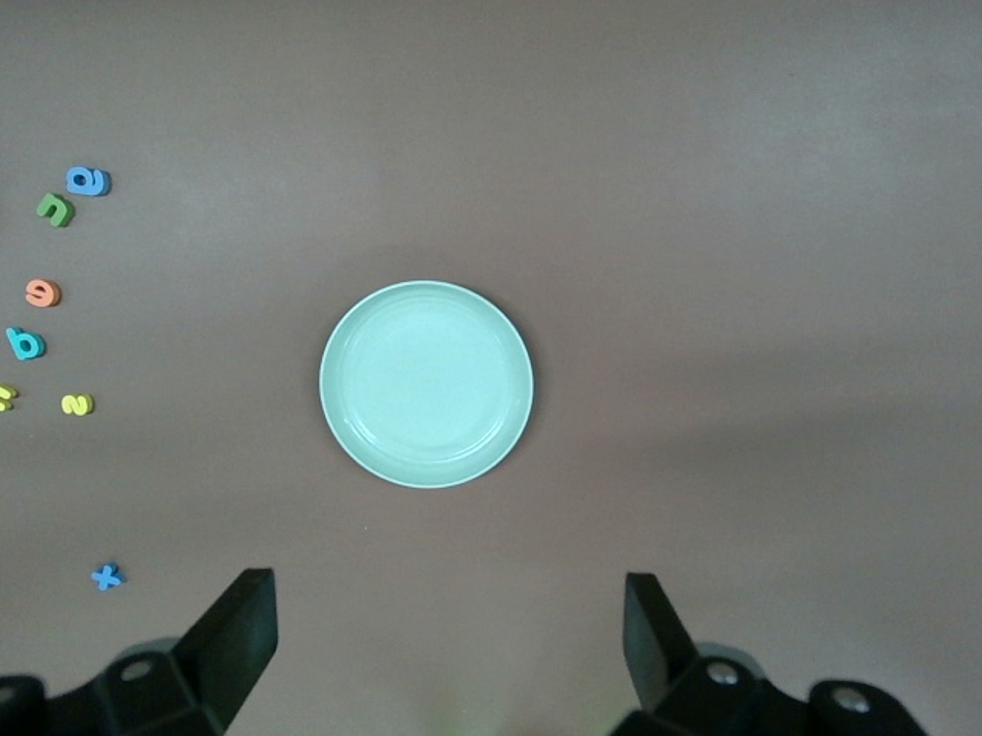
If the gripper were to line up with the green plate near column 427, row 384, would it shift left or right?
Hmm, left.
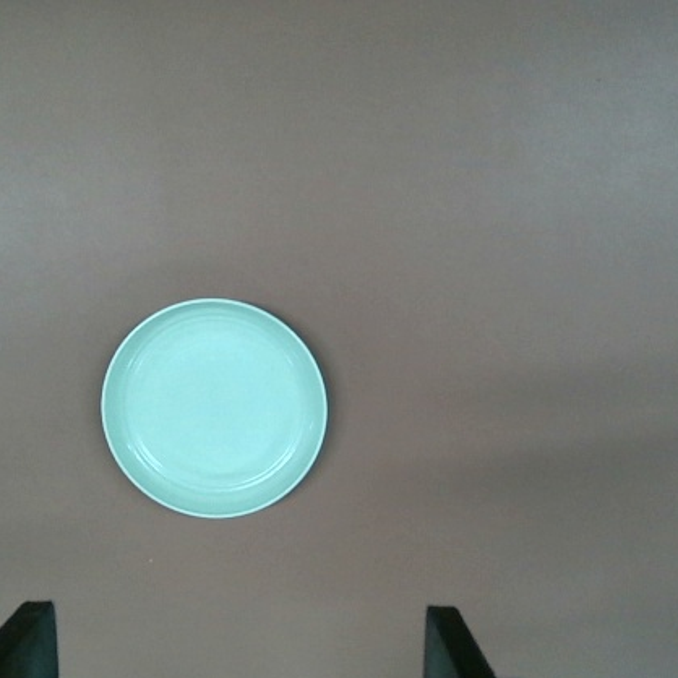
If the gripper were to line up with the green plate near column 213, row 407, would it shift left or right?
Hmm, left.
